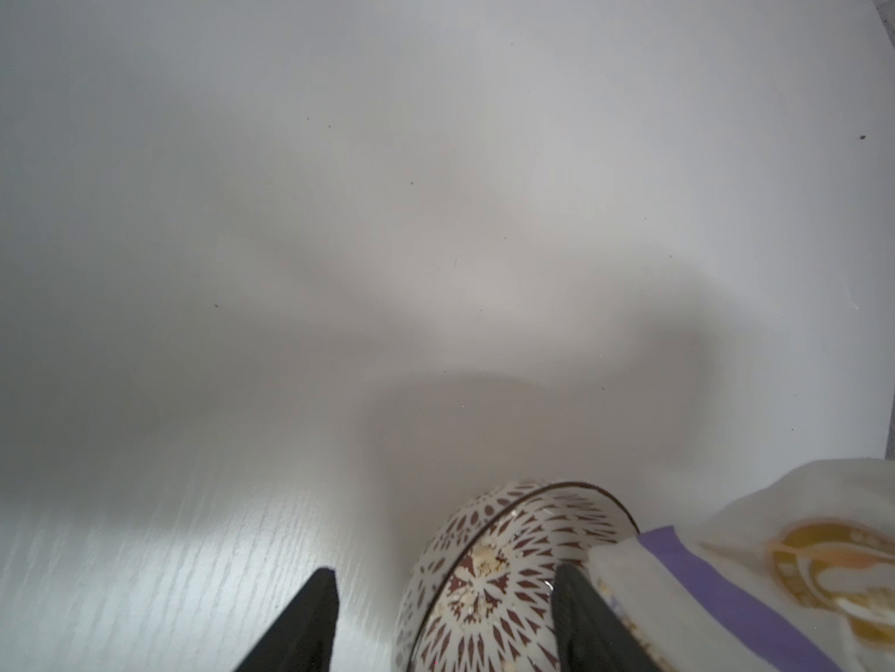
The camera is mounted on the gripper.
**Is the target, the bowl seen at (479, 624), left or right of where the fingers are?**
right

**What forward advance puts the fingertips level with the bowl seen at (479, 624)?**
approximately 3.3 centimetres

